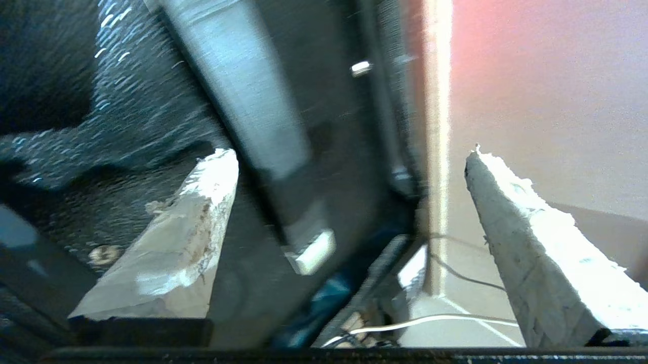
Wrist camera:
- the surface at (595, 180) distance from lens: 13.1 in.
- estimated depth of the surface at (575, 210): 14.5 in.
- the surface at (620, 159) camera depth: 12.0 in.
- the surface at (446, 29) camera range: 13.9 in.
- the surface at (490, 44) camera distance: 13.0 in.
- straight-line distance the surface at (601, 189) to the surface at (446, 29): 9.2 in.
